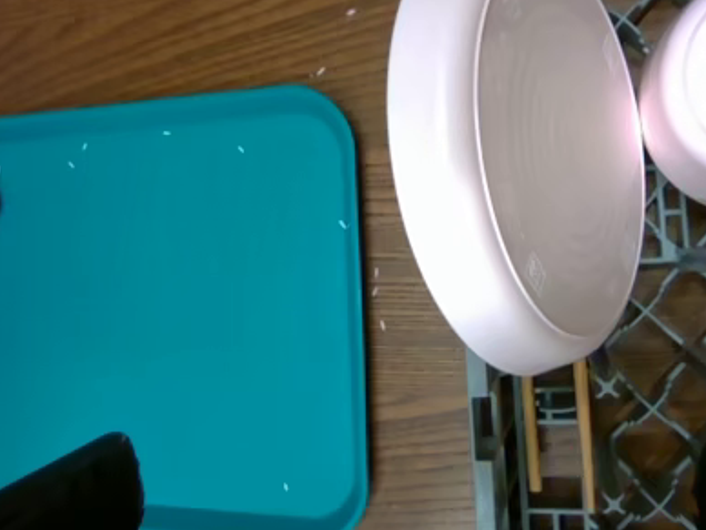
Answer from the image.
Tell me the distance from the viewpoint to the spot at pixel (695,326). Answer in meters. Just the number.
0.317
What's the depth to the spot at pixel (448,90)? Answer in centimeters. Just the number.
17.3
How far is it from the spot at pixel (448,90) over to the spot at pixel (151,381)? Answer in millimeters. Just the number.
348
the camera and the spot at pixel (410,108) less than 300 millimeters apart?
Yes
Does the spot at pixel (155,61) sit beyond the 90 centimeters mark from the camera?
No
